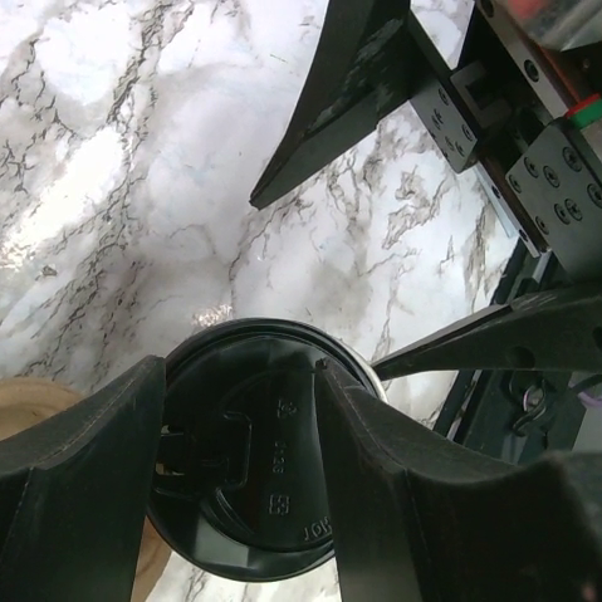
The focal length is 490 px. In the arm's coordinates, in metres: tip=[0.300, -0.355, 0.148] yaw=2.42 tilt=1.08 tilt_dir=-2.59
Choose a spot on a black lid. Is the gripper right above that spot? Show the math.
Black lid: pixel (244, 489)
Spot straight below the gripper: (227, 368)
Gap right in the image ~ 0.005 m
Gap up in the image ~ -0.037 m
Image right, in the arm's axes = (cos(yaw), sin(yaw)) = (cos(2.42), sin(2.42)) = (-0.751, 0.661)
Image up, in the arm's axes = (-sin(yaw), cos(yaw)) = (-0.661, -0.751)
Move = gap right * image right + gap up * image up = 0.005 * (-0.751, 0.661) + (-0.037) * (-0.661, -0.751) = (0.021, 0.031) m
New position = tip + move = (0.300, -0.355) + (0.021, 0.031) = (0.321, -0.324) m
Distance to move = sqrt(0.021**2 + 0.031**2) = 0.037 m
Lined up (within 0.02 m)? 0.037 >= 0.02, so no
